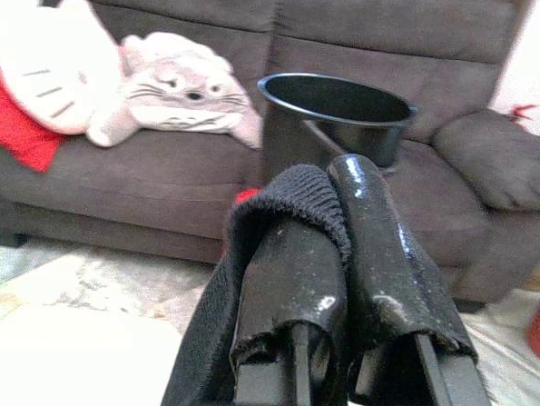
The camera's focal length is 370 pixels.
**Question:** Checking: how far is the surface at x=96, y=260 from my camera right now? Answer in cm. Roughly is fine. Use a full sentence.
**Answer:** The camera is separated from the surface at x=96, y=260 by 126cm.

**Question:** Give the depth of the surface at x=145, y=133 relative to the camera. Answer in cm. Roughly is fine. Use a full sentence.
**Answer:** The distance from the camera to the surface at x=145, y=133 is 108cm.

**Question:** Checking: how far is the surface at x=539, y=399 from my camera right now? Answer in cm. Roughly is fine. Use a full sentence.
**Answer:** The surface at x=539, y=399 lies at roughly 99cm from the camera.

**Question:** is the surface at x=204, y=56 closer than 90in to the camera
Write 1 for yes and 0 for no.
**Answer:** 1

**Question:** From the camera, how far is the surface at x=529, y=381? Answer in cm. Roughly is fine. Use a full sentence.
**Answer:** Looking through the camera, the surface at x=529, y=381 is about 104cm away.

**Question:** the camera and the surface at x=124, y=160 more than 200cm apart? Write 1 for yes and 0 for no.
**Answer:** 0

